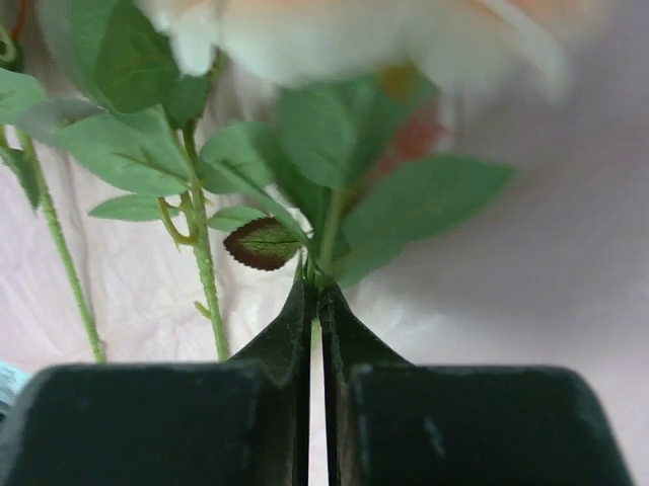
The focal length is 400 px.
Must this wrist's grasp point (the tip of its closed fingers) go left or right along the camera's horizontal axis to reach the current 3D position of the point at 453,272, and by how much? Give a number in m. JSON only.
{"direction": "right", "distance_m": 0.050}

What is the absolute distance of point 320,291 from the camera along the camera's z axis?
13.3 cm

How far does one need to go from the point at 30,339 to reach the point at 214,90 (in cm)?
36.7

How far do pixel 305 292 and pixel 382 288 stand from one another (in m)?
0.045

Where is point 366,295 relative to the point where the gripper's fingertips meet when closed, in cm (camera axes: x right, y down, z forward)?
(2.1, 0.4, 2.0)

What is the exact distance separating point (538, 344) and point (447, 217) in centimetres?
6.6

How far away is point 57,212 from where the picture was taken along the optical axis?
24.0 centimetres

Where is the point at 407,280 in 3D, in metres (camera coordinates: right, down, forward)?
(0.033, 0.014, 0.157)

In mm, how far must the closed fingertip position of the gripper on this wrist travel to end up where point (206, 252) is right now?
62

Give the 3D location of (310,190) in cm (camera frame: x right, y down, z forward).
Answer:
(-0.4, -1.7, 12.7)

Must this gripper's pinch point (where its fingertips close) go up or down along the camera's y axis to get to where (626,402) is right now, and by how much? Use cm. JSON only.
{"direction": "down", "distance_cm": 4.0}

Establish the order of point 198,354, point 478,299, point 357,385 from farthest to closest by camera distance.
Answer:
point 198,354 → point 478,299 → point 357,385

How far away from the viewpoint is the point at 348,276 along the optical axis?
13.9 cm

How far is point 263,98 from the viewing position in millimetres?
143

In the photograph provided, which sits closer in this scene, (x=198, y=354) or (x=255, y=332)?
(x=255, y=332)

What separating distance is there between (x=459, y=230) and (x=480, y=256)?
0.040 ft

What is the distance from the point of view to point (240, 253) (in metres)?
0.154

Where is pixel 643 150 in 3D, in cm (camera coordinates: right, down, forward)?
(8.4, -2.5, 10.3)

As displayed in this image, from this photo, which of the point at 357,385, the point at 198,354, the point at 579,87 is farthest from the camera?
the point at 198,354

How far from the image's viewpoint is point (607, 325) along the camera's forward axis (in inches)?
5.17

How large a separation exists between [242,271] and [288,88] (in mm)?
105

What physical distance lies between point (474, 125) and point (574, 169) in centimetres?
3.1

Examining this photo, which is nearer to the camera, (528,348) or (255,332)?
(528,348)

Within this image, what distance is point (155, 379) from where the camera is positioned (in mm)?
33

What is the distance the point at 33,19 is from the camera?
0.557ft

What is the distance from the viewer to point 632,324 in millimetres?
128

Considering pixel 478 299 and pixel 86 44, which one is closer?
pixel 86 44
